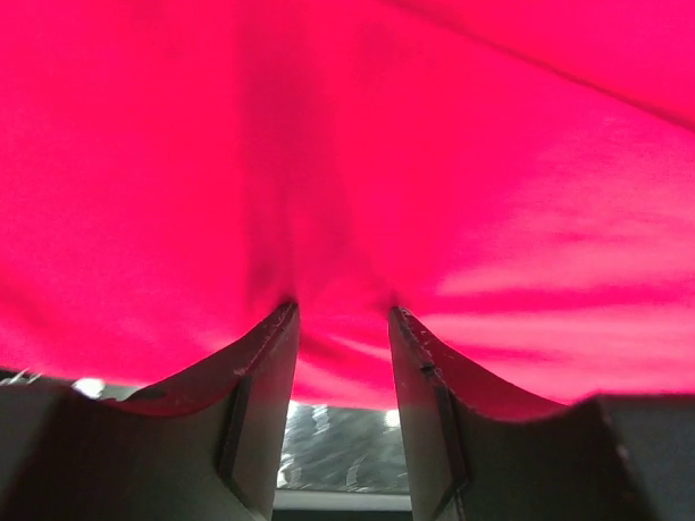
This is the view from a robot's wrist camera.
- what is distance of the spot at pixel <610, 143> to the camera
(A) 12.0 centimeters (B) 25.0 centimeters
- A
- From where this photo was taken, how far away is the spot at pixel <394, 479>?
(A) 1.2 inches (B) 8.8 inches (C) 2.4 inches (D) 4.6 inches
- B
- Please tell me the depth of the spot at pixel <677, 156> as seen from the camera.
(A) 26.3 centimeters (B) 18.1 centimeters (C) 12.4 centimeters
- C
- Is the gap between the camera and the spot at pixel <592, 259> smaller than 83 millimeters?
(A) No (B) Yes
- A
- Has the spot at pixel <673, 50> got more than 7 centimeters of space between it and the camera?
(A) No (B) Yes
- B
